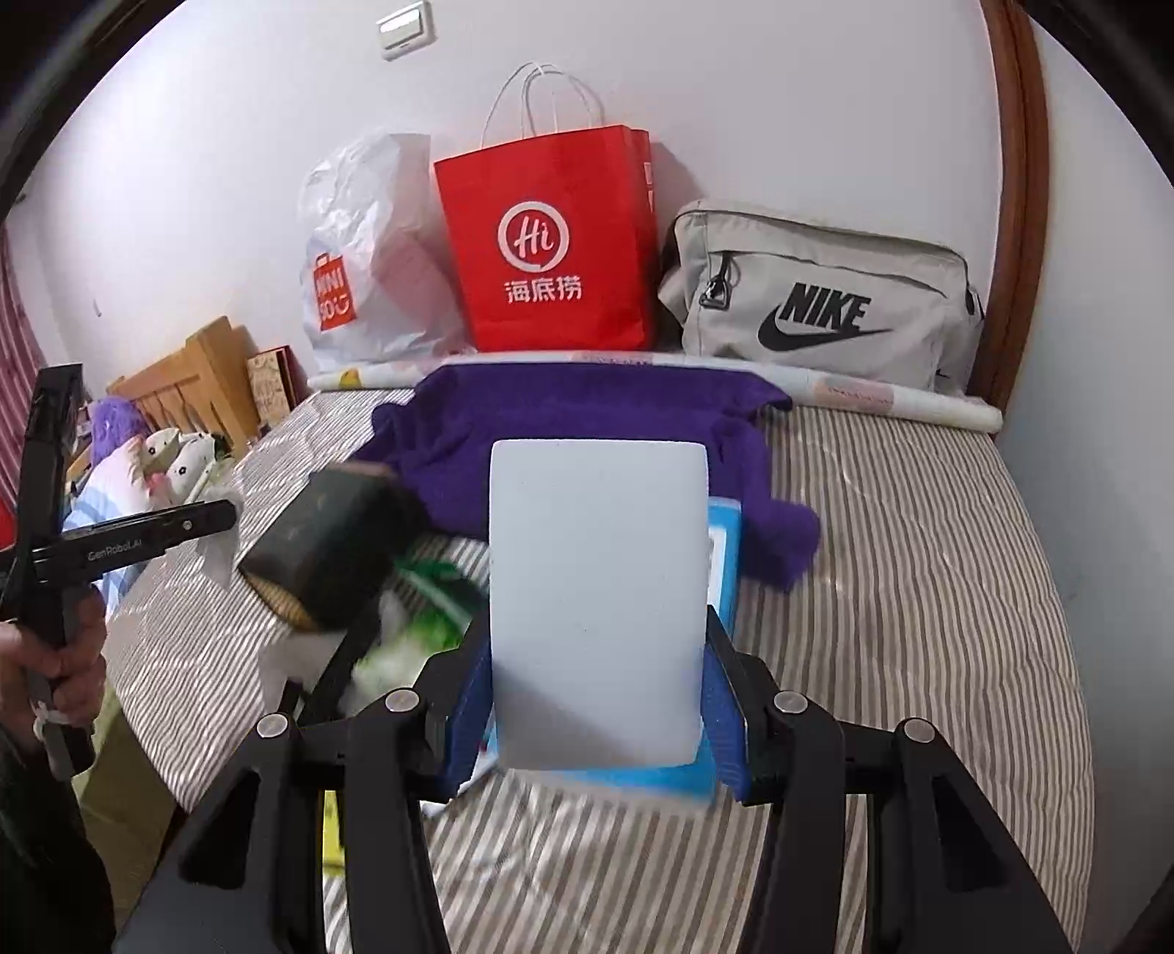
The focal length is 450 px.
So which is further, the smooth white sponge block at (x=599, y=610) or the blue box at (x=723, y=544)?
The blue box.
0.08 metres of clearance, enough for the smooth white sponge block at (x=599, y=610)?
Yes.
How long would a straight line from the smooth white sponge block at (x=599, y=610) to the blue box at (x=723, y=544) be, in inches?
About 5.3 inches.
